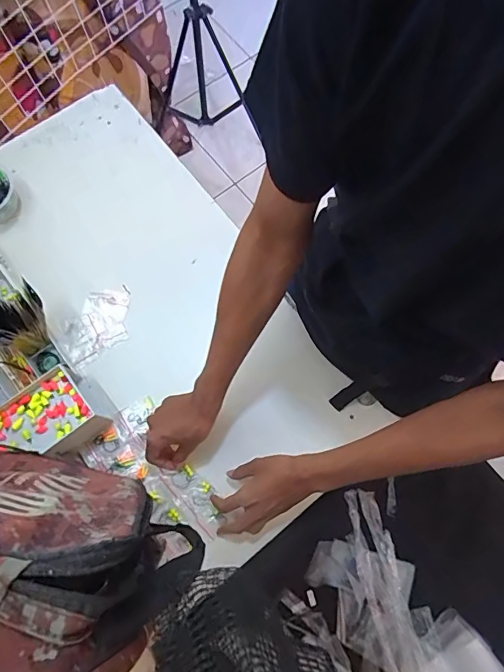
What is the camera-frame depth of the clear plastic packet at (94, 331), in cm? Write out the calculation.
Opposite edges: (57, 343), (131, 298)
True size across the view ≈ 14.1 cm
Apparent size = √((131 - 57)² + (343 - 298)²) = 87 px
Focal length ≈ 450 px
Depth = focal length · true size / apparent size = 450 · 14.1 / 87 = 72.9 cm
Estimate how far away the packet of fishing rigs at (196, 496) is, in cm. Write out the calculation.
Opposite edges: (158, 468), (217, 529)
True size across the view ≈ 12.6 cm
Apparent size = √((217 - 158)² + (529 - 468)²) = 85 px
Depth = focal length · true size / apparent size = 450 · 12.6 / 85 = 66.7 cm
